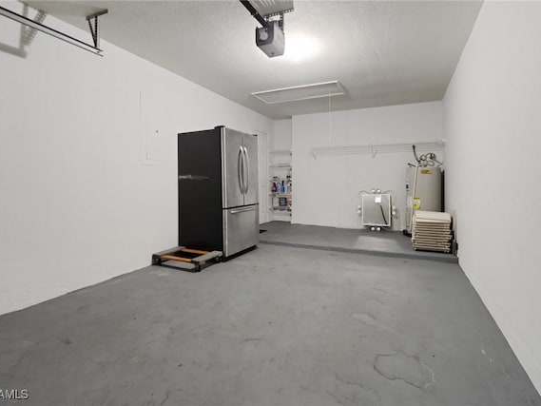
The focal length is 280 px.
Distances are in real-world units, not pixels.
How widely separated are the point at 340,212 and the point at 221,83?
3964 mm

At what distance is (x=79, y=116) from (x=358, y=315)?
3.47 metres

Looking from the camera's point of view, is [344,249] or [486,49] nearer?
[486,49]

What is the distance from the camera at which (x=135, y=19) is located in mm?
2905

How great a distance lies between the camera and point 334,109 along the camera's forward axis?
672 centimetres

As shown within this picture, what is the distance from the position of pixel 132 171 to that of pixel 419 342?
3624 millimetres

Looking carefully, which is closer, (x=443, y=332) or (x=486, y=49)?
(x=443, y=332)

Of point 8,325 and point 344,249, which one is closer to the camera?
point 8,325

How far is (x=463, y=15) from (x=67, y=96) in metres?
4.14

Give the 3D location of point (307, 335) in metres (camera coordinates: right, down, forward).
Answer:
(0.28, 1.00, 2.15)

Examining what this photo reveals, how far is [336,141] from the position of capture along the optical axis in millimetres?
6820

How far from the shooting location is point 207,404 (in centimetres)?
147

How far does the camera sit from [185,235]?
446cm

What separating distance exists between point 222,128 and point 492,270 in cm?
344

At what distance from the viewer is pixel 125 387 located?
1.59 metres

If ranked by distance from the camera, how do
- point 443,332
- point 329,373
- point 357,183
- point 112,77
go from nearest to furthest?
point 329,373, point 443,332, point 112,77, point 357,183

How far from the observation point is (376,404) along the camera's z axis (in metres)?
1.46

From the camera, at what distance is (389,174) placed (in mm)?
6423

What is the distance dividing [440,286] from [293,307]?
1711 millimetres

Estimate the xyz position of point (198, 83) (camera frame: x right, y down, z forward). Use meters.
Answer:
(-1.25, -2.07, 4.90)

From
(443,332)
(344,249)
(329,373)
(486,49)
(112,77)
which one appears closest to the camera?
(329,373)

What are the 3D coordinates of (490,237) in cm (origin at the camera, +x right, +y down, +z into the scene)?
(190, 30, 248)

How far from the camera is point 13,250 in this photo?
8.37 ft
